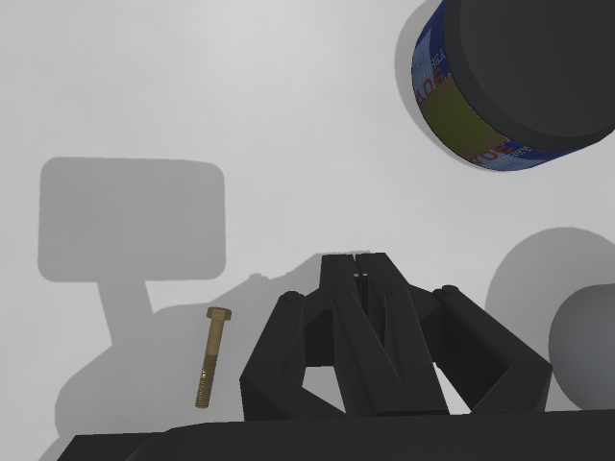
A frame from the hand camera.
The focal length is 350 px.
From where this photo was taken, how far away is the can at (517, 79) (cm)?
12.8 cm
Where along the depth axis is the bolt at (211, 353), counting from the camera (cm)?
12.9 cm
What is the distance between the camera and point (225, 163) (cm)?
14.4 cm
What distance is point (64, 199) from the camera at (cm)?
13.3 cm
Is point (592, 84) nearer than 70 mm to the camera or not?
nope
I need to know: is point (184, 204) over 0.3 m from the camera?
nope
